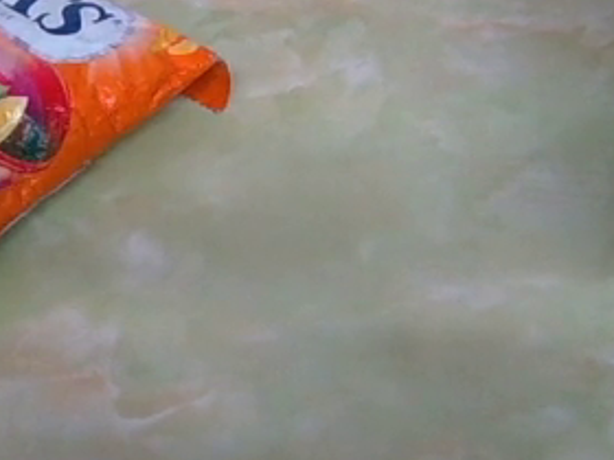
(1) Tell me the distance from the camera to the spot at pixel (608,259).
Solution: 21.0 cm
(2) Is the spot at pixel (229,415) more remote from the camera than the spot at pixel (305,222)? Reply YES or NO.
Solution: NO
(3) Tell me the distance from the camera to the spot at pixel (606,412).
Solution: 18.6 cm
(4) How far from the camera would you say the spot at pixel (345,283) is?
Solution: 20.9 cm
